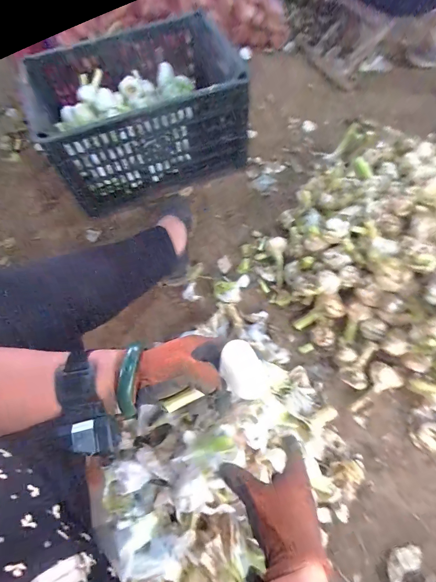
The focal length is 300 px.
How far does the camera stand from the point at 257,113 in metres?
0.854

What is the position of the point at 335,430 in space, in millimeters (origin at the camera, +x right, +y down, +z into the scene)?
(217, 258, 553)

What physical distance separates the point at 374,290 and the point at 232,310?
27.4 cm

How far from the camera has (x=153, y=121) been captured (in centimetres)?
56.9

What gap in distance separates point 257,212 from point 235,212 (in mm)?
54

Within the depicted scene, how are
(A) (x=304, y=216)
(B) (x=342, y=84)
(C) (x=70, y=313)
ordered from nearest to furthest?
(A) (x=304, y=216) → (C) (x=70, y=313) → (B) (x=342, y=84)

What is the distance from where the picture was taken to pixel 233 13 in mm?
1002

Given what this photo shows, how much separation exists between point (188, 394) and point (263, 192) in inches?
22.27

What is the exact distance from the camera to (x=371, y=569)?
1.551 ft

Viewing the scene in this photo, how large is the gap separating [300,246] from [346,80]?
61.6 centimetres

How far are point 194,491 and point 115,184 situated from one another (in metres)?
0.603

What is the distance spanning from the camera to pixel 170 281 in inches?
25.84

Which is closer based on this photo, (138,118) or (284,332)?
(138,118)

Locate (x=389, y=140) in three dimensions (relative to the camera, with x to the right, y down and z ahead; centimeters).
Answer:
(41.6, -36.5, 72.6)

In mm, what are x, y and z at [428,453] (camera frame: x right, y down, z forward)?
(365, 282, 519)

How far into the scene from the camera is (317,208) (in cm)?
66.7

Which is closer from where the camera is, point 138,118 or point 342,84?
point 138,118

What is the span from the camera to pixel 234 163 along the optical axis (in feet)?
2.442

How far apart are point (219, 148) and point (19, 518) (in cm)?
71.2

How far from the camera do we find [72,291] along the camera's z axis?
28.82 inches

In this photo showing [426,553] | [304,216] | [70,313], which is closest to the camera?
[426,553]

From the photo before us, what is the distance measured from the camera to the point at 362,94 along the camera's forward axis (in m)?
0.903

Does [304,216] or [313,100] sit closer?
[304,216]
